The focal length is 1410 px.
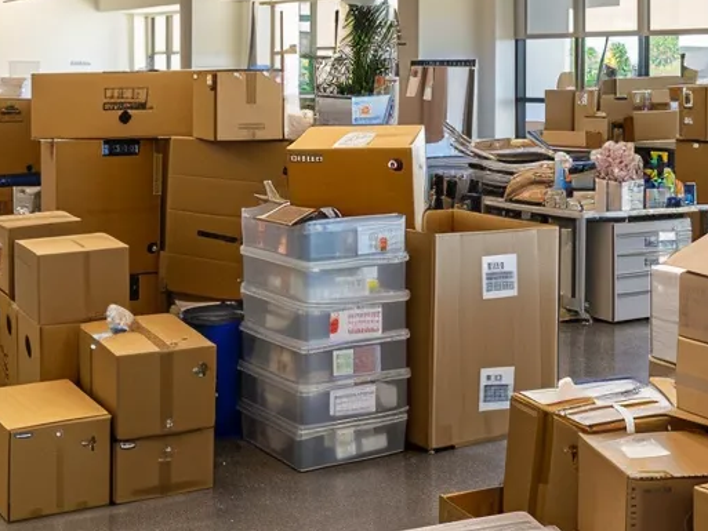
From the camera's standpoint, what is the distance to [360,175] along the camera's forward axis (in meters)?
5.29

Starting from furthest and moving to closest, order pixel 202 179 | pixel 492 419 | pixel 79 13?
pixel 79 13
pixel 202 179
pixel 492 419

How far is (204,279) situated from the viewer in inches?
249

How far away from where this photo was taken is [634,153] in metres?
7.95

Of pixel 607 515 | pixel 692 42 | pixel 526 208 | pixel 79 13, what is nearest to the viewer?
pixel 607 515

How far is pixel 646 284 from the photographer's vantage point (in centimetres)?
796

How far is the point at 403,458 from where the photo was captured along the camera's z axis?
508 cm

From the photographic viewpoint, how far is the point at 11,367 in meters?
5.57

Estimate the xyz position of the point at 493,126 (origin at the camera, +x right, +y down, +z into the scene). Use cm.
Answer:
(140, -139, 1396)

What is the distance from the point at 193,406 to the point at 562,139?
6540 mm

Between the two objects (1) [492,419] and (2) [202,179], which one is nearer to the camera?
(1) [492,419]

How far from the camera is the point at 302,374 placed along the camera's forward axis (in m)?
4.92

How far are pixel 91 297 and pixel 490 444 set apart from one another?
1.53 metres

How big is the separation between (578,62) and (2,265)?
866 centimetres

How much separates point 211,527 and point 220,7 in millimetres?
16417

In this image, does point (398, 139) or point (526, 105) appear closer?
point (398, 139)

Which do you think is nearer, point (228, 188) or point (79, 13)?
point (228, 188)

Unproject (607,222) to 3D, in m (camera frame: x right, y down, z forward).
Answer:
(1.44, -0.24, 7.87)

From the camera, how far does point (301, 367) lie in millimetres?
4919

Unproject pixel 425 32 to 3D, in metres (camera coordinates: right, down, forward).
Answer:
(0.71, -2.25, 13.62)

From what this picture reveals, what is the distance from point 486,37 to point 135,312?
799 centimetres

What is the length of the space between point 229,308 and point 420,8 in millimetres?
8476

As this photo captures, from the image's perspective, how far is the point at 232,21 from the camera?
20.5 meters
